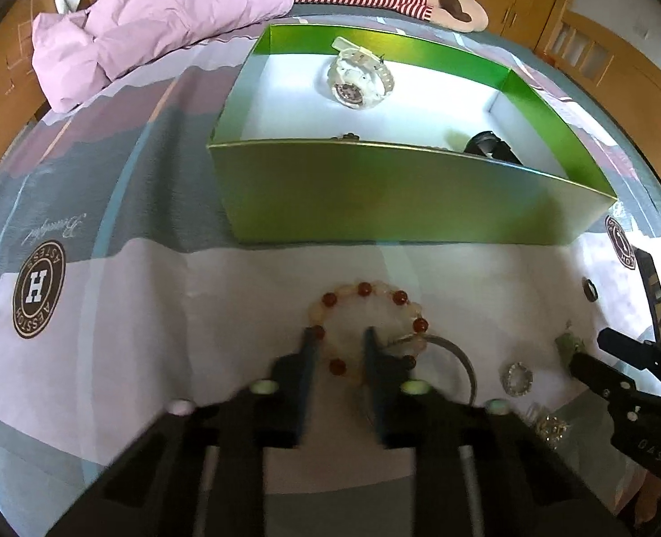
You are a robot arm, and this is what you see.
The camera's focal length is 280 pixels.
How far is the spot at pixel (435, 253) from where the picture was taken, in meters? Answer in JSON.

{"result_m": 0.164}

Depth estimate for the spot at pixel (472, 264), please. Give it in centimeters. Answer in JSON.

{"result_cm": 16.3}

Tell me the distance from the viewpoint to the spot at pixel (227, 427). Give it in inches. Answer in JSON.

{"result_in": 2.5}

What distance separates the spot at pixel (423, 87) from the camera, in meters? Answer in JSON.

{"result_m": 0.243}

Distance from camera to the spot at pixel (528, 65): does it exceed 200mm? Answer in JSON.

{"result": true}

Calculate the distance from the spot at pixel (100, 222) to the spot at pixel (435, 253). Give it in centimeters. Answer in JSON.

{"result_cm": 23.9}

